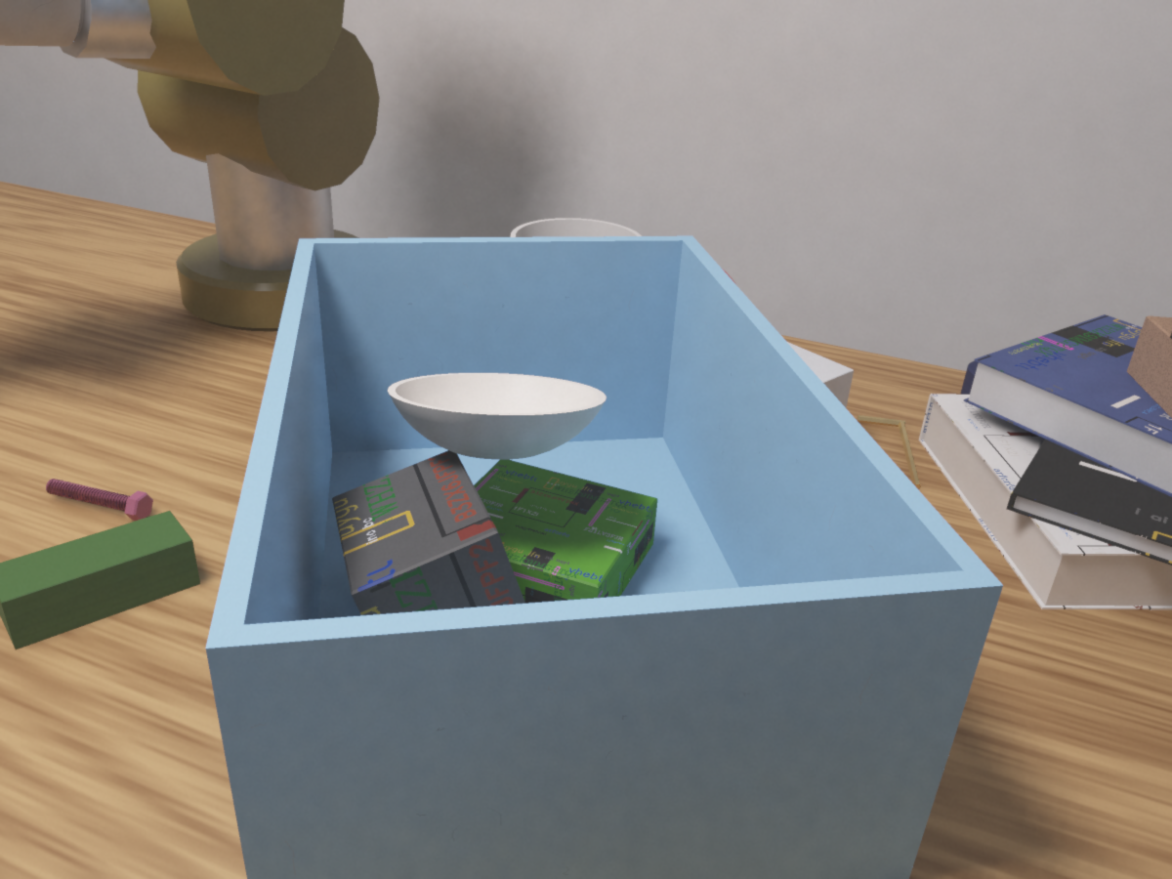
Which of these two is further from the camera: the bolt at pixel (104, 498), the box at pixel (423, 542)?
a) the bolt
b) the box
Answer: a
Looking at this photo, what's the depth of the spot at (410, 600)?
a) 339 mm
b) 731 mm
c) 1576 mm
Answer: a
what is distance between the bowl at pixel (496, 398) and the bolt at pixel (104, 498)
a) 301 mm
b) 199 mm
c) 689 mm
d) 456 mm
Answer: b
